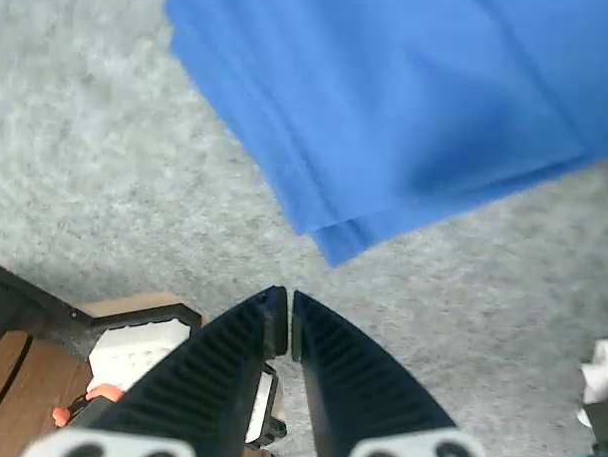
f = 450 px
| camera depth of the spot at pixel (463, 316) | 21 cm. |
| camera depth of the spot at pixel (251, 396) | 10 cm. |
| camera depth of the spot at pixel (453, 77) | 14 cm. |
| camera depth of the spot at pixel (106, 137) | 18 cm. |
| camera depth of the spot at pixel (248, 52) | 15 cm. |
| camera depth of the spot at pixel (87, 76) | 17 cm. |
| measured depth of the spot at pixel (531, 328) | 21 cm. |
| direct distance the spot at pixel (531, 328)–the spot at pixel (251, 396) | 16 cm. |
